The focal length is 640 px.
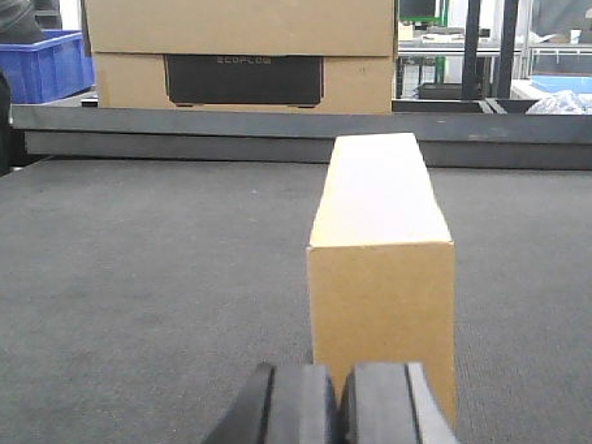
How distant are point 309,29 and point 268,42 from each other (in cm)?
6.4

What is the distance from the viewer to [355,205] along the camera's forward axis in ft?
0.90

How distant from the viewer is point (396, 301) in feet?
0.77

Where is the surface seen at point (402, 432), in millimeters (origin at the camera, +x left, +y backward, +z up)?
(-15, -89, -29)

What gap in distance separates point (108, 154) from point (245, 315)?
0.63 meters

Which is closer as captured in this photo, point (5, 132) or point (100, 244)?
point (100, 244)

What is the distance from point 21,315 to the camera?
1.752 ft

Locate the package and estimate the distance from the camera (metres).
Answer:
(381, 280), 0.232 metres

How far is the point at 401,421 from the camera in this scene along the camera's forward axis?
92mm

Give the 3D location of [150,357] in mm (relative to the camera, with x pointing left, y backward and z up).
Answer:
(102, -460, -95)

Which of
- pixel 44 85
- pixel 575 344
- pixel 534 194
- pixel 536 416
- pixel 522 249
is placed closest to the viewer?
pixel 536 416

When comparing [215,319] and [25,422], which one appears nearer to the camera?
[25,422]

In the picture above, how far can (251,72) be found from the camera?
1005 millimetres

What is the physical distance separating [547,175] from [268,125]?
41.8 centimetres

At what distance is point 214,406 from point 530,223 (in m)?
0.46

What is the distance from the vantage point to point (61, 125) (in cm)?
104.9

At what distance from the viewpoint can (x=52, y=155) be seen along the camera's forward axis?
3.546 feet

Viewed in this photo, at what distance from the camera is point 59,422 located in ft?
1.28
